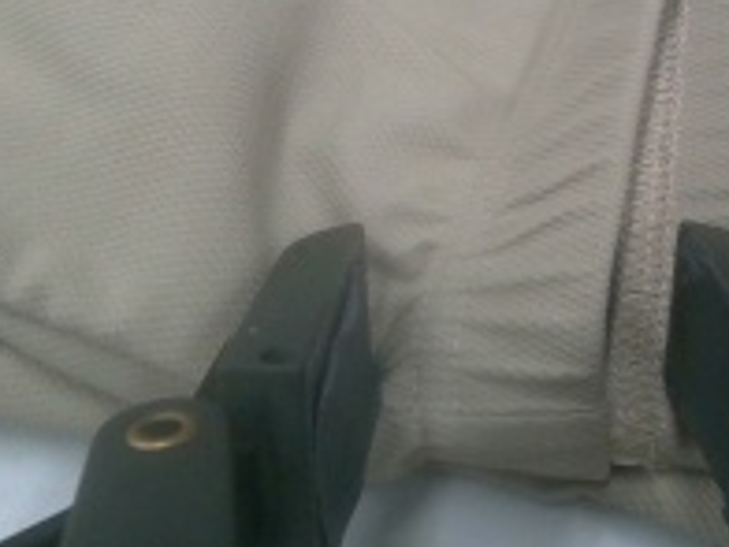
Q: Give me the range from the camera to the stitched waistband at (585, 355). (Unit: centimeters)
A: It's about 9.2 centimeters away.
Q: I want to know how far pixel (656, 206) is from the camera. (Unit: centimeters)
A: It's roughly 9.9 centimeters from the lens.
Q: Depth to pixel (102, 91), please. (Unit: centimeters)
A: Maybe 11.2 centimeters.
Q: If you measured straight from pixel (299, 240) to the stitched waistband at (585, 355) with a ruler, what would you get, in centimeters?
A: Roughly 3.7 centimeters in a straight line.
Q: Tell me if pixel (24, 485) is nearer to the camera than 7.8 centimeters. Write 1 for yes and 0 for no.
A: 0
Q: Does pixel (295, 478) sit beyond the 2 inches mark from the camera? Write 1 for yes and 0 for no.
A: 1
